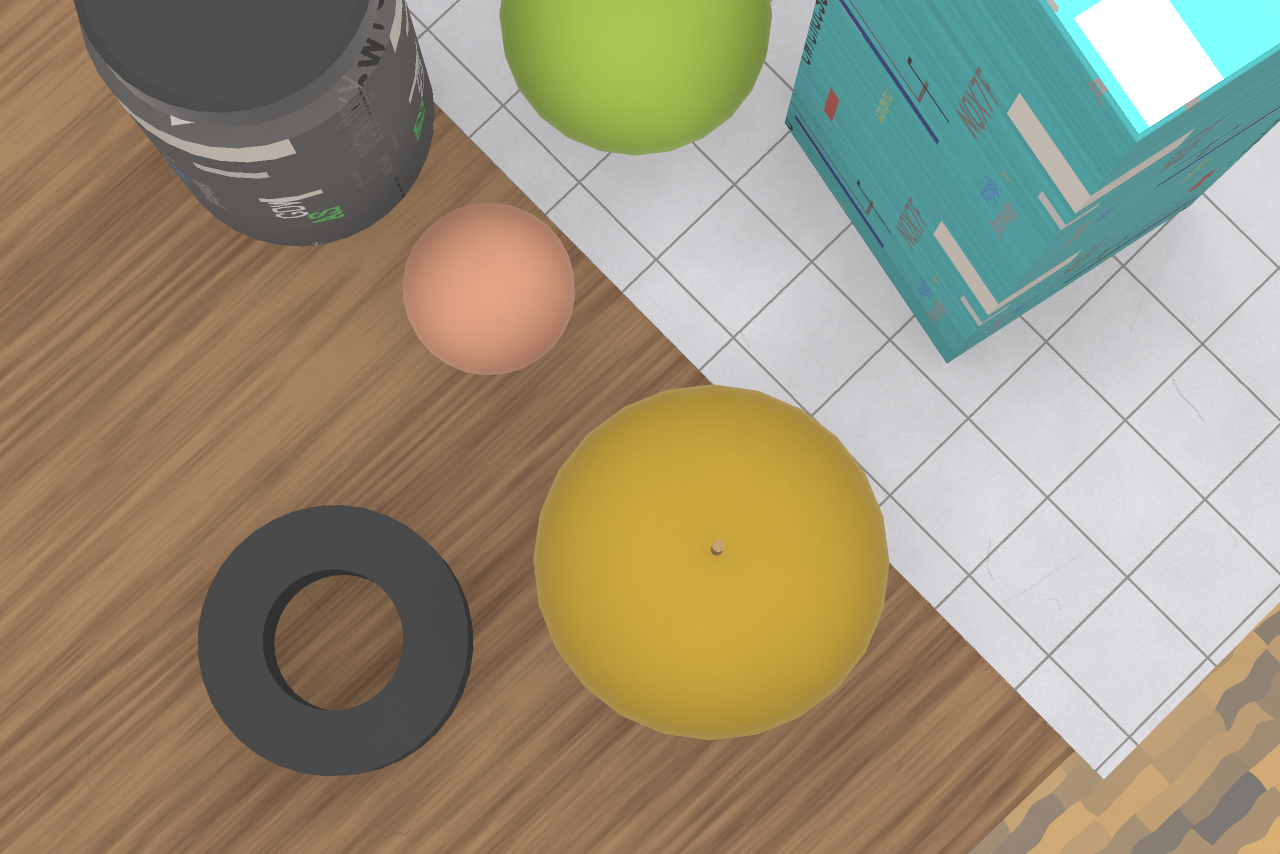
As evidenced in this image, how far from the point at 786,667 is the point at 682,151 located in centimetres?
14.1

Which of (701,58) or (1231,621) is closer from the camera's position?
(701,58)

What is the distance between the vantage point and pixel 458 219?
0.554 m

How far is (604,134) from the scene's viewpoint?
0.552m

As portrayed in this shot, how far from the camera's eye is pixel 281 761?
552 mm

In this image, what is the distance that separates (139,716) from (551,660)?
0.319 ft

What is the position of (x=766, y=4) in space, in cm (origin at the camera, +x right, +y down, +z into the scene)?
(2.9, -9.6, 55.4)

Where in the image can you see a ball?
[489, 288]

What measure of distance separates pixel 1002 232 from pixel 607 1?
0.384 feet

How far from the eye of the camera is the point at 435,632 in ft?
1.824

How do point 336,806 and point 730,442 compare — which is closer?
point 730,442

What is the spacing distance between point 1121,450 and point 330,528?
0.615 ft

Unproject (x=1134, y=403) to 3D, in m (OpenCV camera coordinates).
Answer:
(0.118, -0.006, 0.582)

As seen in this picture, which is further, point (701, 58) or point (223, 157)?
point (701, 58)

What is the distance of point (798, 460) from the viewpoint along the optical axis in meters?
0.516

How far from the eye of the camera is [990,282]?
0.497 m

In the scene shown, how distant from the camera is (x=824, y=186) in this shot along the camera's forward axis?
23.16 inches

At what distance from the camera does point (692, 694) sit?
513mm
